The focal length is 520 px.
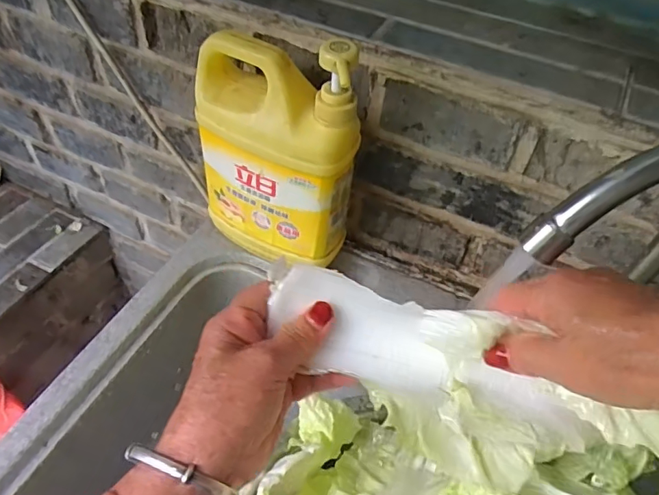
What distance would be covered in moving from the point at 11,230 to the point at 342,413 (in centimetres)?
61.6

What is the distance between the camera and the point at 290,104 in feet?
1.351

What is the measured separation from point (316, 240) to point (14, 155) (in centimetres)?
60.0

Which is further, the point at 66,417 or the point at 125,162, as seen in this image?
the point at 125,162

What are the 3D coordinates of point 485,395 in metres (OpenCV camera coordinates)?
(0.093, 0.088, 0.308)

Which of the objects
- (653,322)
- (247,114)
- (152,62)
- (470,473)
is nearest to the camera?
(653,322)

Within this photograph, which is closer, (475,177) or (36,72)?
(475,177)

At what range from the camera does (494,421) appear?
29.8 centimetres

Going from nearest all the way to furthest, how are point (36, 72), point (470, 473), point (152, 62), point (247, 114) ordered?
point (470, 473), point (247, 114), point (152, 62), point (36, 72)

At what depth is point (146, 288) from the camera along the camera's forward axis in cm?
52.1

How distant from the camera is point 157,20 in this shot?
1.687 feet

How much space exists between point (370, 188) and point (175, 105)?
0.238 meters

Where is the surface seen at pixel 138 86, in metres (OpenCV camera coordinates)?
(-0.211, -0.177, 0.568)

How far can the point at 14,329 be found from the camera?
72.2cm

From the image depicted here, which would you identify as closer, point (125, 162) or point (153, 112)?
point (153, 112)

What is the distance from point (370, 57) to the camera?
0.427 metres

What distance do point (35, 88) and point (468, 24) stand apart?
1.768 feet

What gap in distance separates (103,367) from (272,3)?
0.357 meters

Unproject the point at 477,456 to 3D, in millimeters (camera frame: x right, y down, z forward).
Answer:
(91, 128, 316)

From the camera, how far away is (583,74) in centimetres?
39.9

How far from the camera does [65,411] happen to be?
43.7cm

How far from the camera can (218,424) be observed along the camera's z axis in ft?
0.861

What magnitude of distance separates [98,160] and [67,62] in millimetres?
144
